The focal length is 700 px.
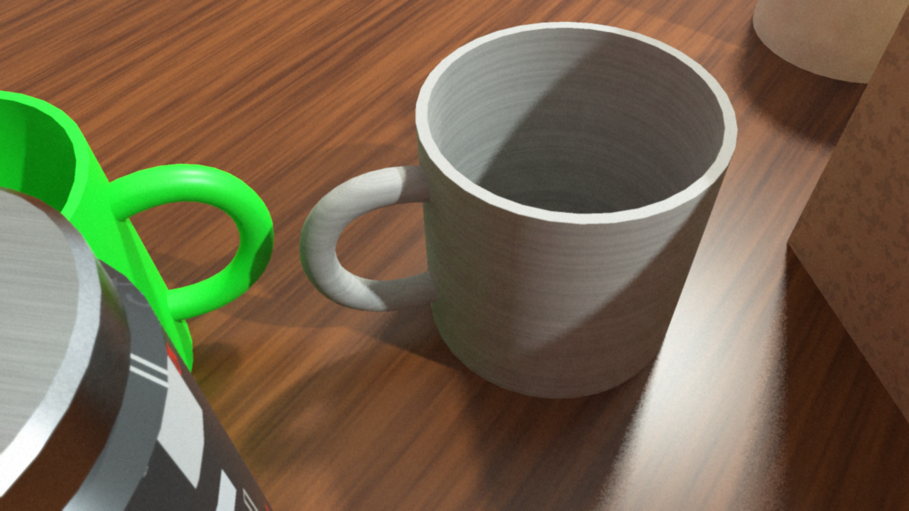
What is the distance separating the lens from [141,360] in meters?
0.107

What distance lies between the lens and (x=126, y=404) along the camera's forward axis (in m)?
0.101

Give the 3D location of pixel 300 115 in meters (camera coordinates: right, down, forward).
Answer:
(-0.068, -0.062, 0.309)

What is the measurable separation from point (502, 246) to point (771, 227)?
0.459ft

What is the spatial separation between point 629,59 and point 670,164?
0.035m

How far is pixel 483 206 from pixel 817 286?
0.472 ft

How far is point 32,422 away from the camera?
0.082 m

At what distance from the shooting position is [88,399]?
89 millimetres

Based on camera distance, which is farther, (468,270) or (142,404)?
(468,270)

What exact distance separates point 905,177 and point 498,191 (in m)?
0.124

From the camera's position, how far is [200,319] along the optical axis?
238mm

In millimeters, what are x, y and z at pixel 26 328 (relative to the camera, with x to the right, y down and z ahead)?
(-55, 9, 90)

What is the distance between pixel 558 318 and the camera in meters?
0.183

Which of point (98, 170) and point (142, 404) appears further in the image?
point (98, 170)

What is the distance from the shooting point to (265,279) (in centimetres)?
24.9

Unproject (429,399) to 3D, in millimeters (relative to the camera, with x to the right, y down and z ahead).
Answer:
(-8, 45, 217)

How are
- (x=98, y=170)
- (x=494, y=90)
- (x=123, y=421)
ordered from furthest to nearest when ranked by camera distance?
(x=494, y=90)
(x=98, y=170)
(x=123, y=421)

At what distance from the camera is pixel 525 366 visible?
205mm

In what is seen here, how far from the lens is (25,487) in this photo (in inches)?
3.18

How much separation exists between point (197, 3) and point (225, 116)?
0.102m

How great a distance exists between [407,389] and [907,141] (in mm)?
159

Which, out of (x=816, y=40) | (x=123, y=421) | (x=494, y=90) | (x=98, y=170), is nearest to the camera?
(x=123, y=421)

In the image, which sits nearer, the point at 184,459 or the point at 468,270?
the point at 184,459
